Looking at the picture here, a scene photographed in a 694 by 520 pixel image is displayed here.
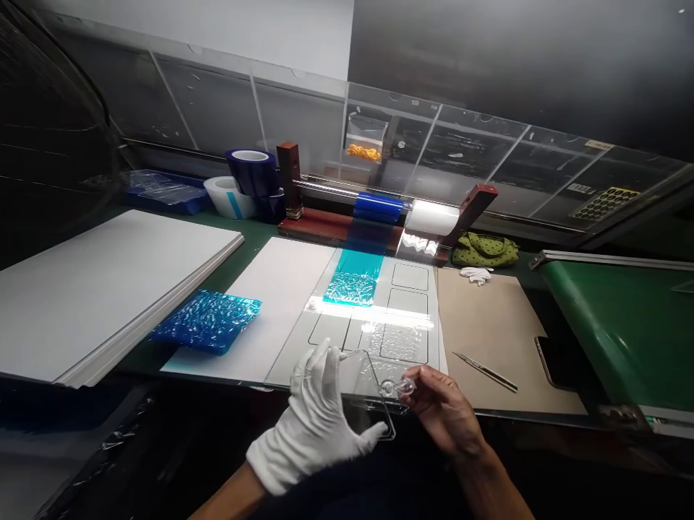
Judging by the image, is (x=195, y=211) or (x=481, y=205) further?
(x=195, y=211)

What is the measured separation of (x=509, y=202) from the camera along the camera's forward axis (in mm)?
657

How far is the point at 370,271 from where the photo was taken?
0.676m

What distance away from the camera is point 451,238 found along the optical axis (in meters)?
0.661

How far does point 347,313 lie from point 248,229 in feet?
1.656

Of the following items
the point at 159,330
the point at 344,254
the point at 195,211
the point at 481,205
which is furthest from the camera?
the point at 195,211

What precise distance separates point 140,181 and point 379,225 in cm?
76.2

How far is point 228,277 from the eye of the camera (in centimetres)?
64.1

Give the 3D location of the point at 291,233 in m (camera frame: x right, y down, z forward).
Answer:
(-0.175, -0.114, 0.756)

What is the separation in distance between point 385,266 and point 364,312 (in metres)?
0.211

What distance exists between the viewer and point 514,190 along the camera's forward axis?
0.627 m

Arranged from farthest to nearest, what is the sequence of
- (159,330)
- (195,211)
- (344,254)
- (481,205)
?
(195,211) > (344,254) > (481,205) > (159,330)

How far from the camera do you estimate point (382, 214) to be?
640 millimetres

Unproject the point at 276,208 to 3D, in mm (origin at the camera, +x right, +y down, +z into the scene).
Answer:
(-229, -227, 783)

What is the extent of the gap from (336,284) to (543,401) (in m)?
0.604

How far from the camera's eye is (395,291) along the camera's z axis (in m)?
0.641

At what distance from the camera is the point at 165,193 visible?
0.789m

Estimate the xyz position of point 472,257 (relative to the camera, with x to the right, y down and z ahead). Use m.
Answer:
(0.426, -0.012, 0.710)

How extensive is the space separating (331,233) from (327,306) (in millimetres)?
303

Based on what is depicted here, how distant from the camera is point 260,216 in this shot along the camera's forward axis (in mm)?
823

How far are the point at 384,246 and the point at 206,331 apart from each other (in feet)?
1.621

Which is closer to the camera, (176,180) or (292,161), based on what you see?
(292,161)

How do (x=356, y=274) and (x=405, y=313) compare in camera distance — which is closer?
(x=405, y=313)
